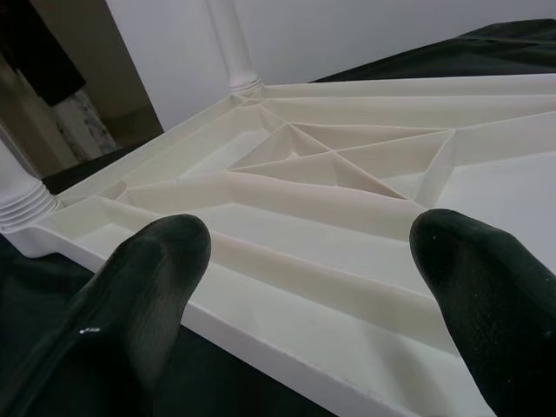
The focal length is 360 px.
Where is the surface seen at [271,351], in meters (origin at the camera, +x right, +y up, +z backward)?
(-0.004, -0.058, -0.141)

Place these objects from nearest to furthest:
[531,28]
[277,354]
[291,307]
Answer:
[277,354], [291,307], [531,28]

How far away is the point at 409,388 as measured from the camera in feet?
0.434

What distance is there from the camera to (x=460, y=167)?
0.784ft

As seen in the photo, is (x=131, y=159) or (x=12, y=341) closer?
(x=12, y=341)

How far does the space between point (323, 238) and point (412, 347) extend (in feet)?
0.284

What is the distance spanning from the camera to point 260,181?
26.3cm

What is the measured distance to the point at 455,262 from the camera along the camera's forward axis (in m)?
0.081

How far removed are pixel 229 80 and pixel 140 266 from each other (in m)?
0.456

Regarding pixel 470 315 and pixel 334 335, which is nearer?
pixel 470 315

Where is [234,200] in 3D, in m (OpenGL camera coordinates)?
(-0.038, 0.006, -0.284)

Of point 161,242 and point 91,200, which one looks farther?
point 91,200

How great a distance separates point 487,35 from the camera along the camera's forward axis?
0.558m

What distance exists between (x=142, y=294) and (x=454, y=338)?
70 millimetres

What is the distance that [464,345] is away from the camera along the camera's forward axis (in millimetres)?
77

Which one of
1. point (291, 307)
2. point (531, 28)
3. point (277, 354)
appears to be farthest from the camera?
point (531, 28)

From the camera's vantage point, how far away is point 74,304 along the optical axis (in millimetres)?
60

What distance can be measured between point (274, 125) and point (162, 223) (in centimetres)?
33.0

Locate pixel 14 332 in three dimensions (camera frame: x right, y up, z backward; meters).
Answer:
(-0.178, -0.083, -0.231)

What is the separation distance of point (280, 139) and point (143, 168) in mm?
137

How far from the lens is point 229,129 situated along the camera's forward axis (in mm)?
413

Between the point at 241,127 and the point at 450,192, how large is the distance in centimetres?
26.8

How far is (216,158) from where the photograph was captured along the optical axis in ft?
1.237
